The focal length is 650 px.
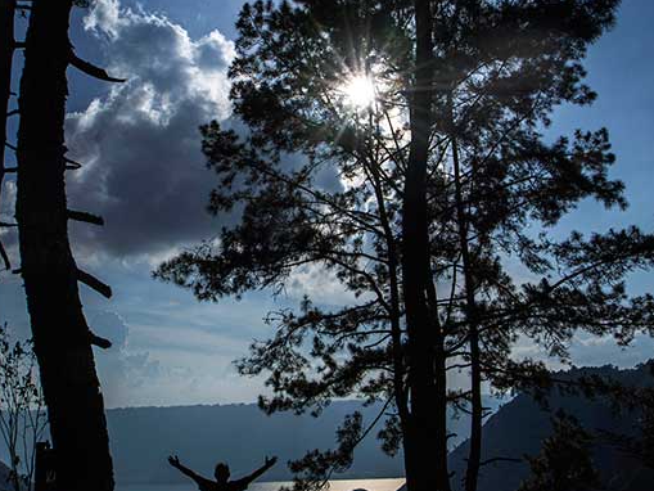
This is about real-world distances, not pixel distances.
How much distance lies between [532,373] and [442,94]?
184 inches

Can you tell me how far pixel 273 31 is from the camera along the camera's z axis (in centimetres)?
1026

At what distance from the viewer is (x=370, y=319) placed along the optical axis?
11476 millimetres

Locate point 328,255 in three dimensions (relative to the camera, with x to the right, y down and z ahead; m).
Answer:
(0.01, 0.16, 10.58)

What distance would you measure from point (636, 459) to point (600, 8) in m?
5.57

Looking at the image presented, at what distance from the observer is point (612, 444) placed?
8.40 meters

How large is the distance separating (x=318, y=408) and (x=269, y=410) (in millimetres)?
863

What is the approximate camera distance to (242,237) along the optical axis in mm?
10511

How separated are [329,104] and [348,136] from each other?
1.87 ft

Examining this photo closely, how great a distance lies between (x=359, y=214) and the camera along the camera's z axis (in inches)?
413

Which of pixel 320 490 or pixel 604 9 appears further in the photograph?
pixel 320 490

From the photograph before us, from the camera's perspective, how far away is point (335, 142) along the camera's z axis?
33.0ft

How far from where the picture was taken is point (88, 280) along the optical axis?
3949 millimetres

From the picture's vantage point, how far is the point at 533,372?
10674 millimetres

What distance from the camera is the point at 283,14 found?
10.00 m

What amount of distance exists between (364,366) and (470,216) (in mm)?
3036

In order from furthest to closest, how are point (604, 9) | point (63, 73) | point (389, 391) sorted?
point (389, 391)
point (604, 9)
point (63, 73)

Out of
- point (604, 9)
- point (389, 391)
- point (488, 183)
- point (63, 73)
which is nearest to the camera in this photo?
point (63, 73)

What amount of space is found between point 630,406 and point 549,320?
1.61 metres

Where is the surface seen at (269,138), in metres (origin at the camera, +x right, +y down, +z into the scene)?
(-0.96, -1.77, 10.79)

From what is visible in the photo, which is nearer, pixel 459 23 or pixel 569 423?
pixel 459 23

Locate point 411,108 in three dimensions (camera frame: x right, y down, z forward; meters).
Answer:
(1.12, -1.83, 8.89)

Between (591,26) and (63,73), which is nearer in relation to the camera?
(63,73)
